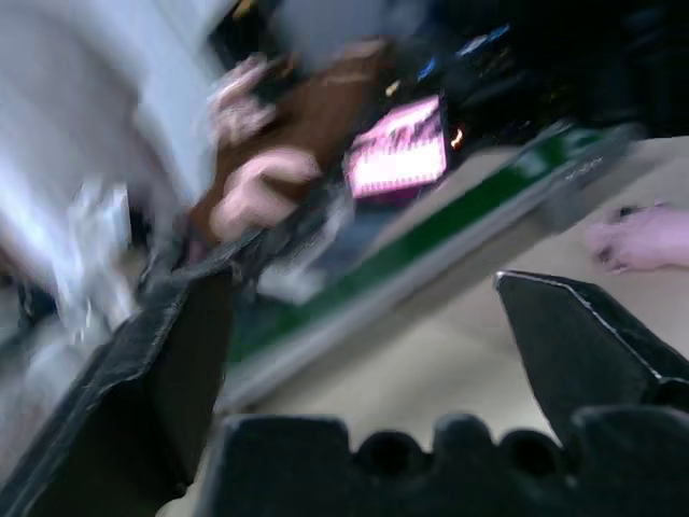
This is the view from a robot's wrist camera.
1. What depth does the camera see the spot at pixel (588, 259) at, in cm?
42.6 centimeters
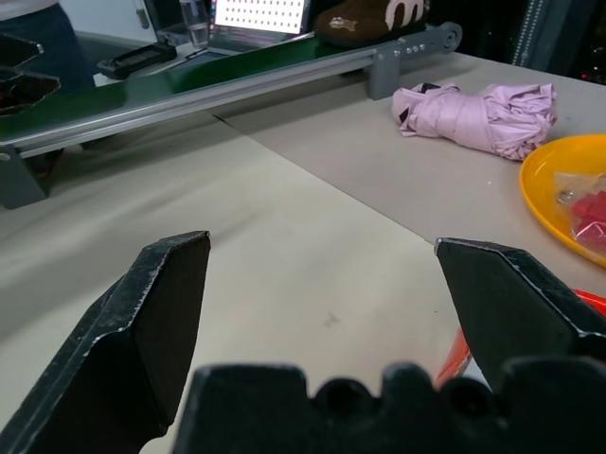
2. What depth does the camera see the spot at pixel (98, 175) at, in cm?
43.3 centimeters
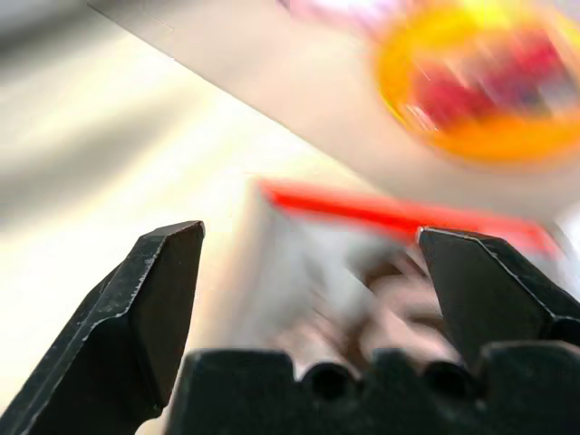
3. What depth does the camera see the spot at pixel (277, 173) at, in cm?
29.5 centimeters
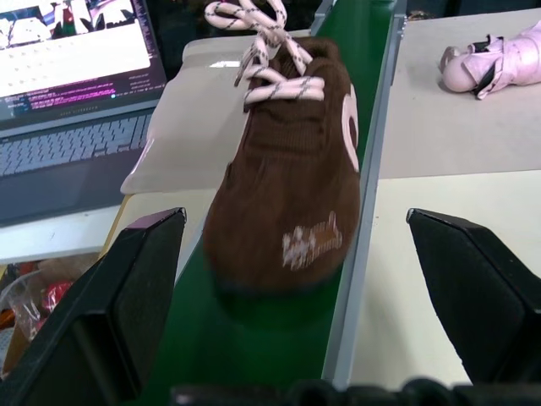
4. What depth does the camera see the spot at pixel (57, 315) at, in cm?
5.9 centimeters
